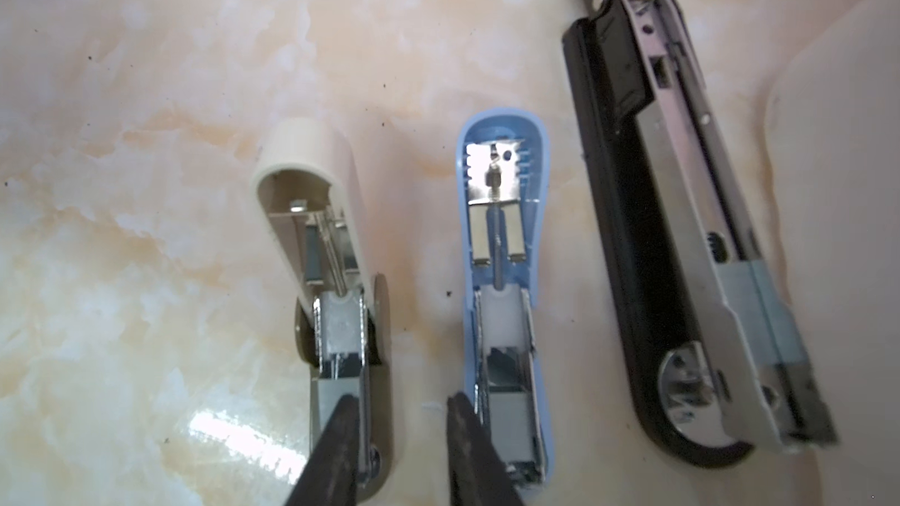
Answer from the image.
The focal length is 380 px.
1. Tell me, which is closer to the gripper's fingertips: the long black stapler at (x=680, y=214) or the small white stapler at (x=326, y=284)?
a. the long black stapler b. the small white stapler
b
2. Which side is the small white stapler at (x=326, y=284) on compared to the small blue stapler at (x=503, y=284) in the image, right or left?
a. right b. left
b
